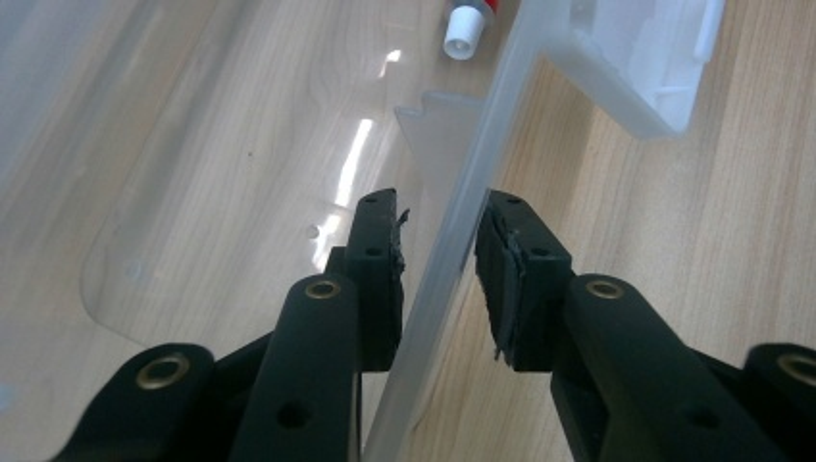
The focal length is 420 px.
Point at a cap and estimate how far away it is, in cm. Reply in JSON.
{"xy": [462, 31], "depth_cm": 16.9}
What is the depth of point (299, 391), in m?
0.054
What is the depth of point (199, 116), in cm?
20.6
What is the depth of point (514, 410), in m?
0.150
